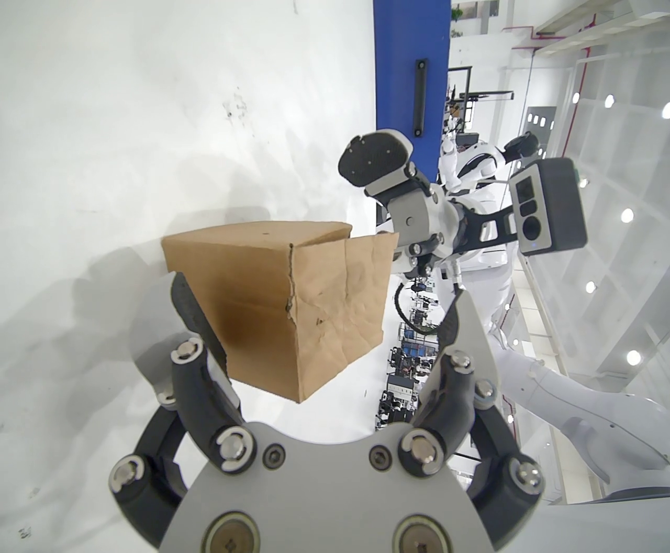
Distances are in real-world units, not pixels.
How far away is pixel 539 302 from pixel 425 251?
8263mm

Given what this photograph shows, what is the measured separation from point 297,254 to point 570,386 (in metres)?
0.540

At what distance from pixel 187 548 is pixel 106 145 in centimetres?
14.2

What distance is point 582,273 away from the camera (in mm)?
5410

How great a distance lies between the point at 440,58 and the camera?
45.1 cm

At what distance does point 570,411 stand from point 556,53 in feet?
26.845

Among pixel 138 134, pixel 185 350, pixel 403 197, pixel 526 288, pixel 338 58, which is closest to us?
pixel 185 350

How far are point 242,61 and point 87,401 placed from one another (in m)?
0.219

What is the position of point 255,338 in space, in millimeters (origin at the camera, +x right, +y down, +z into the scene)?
(-36, 28, 126)

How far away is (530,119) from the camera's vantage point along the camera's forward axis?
544.6cm

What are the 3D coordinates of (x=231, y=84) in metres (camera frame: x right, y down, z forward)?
(-0.062, -0.130, 0.157)

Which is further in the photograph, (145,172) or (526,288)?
(526,288)

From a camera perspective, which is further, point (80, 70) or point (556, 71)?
point (556, 71)

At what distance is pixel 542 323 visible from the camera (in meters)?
6.203

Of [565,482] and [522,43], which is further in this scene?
[522,43]

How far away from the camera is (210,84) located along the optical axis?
0.470 feet

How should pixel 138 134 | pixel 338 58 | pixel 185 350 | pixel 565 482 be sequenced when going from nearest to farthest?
1. pixel 185 350
2. pixel 138 134
3. pixel 338 58
4. pixel 565 482

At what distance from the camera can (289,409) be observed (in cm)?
31.3

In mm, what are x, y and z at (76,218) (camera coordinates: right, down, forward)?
(-101, -26, 96)

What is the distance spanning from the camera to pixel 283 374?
128 millimetres

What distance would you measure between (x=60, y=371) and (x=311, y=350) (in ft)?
0.355

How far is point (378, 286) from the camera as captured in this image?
6.67 inches

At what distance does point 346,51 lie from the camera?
313mm
